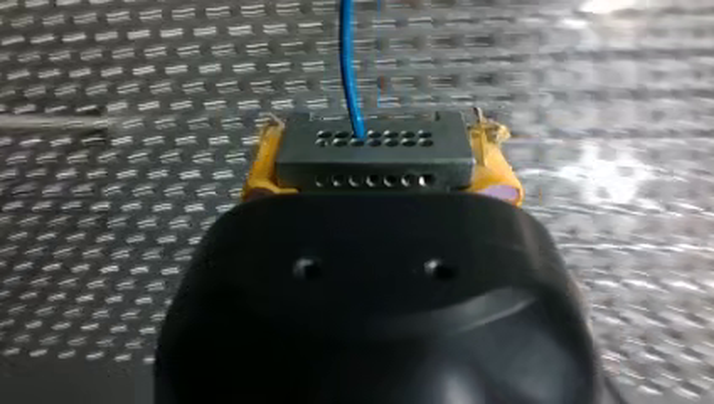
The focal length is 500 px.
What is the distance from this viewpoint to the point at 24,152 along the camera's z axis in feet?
1.024

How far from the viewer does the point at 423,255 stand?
79 millimetres

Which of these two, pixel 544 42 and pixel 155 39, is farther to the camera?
pixel 155 39

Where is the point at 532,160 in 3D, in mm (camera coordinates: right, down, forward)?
(96, -25, 275)

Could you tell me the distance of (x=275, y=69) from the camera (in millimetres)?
284

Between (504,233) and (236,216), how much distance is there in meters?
0.047

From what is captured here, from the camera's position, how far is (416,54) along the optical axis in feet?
0.898

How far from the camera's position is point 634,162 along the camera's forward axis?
0.269 m

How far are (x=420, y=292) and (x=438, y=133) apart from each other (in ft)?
0.214

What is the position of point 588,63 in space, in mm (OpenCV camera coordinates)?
(121, -75, 264)

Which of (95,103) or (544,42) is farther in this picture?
(95,103)

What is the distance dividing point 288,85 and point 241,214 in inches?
8.10

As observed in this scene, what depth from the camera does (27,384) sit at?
342 mm

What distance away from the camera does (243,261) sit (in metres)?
0.081

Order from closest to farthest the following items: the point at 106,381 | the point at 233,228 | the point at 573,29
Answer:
the point at 233,228 < the point at 573,29 < the point at 106,381

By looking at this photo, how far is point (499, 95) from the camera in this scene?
0.892 ft

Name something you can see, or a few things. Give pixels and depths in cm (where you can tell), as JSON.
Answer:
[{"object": "black connector", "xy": [374, 152], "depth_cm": 12.4}, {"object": "blue cable", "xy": [349, 59]}]

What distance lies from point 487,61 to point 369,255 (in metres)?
0.219
